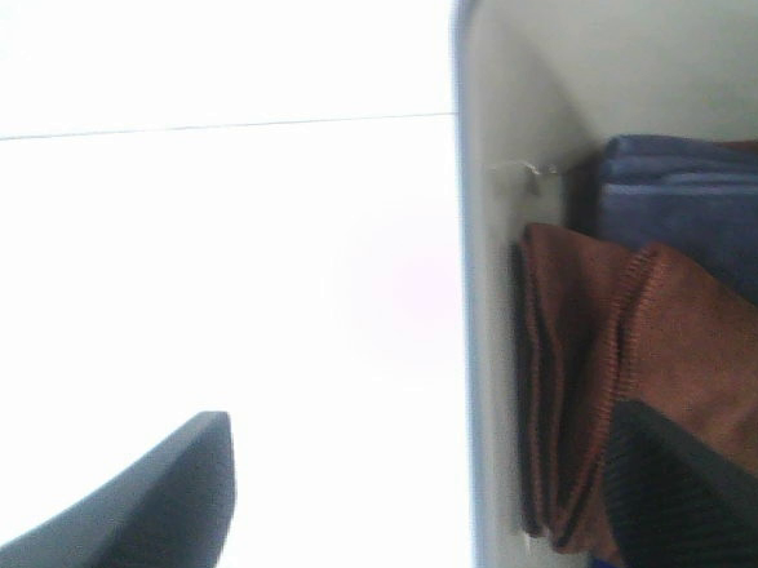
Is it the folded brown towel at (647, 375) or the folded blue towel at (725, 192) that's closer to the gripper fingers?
The folded brown towel.
